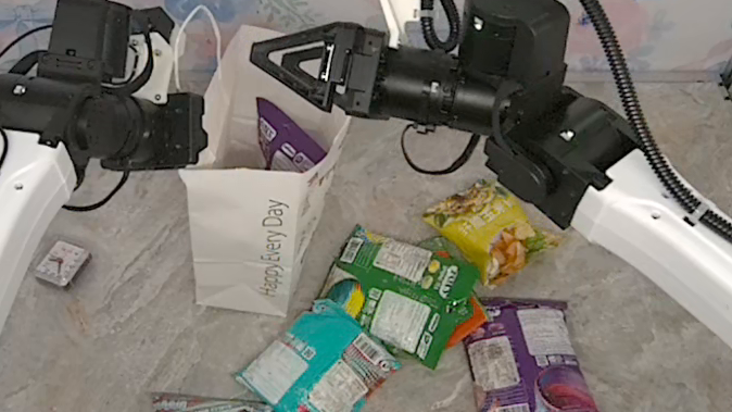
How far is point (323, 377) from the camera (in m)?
0.889
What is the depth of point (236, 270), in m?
0.905
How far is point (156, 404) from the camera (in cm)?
88.5
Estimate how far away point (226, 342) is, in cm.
95.8
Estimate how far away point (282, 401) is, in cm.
87.9
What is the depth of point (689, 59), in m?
1.259
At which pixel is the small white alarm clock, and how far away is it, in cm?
(65, 262), 99.9 cm
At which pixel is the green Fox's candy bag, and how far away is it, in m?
(413, 295), 0.945 m
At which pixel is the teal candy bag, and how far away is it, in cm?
(324, 373), 89.0 cm
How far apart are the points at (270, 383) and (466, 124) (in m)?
0.423
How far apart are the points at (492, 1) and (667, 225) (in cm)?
18.3
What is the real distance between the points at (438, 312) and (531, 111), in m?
0.421
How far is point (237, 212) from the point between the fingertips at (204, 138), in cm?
8.2
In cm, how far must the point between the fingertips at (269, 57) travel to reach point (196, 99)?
9.3
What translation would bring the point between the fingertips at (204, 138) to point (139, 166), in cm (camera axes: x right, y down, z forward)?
-4.8, 2.8, -8.8
